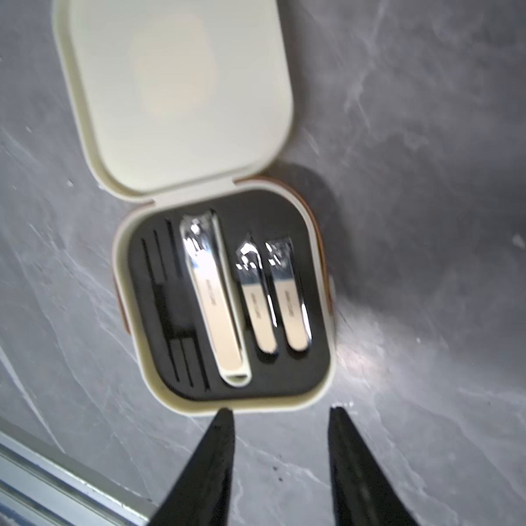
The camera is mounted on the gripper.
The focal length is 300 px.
If the cream case located at (176,72) had to be moved to sit on the centre marker, should it go right or left?
Right
Say the cream case located at (176,72) is blown rightward. Does it drift toward the edge or the middle of the image?
The middle
